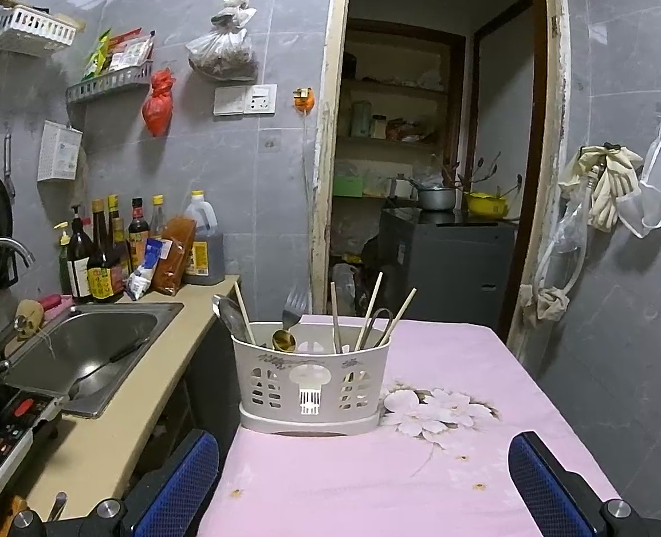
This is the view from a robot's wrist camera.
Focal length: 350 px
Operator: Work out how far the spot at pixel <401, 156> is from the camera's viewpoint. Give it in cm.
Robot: 220.8 centimetres or so.
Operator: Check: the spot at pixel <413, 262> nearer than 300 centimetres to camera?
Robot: yes
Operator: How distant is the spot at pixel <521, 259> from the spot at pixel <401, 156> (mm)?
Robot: Best guess: 1332 millimetres.
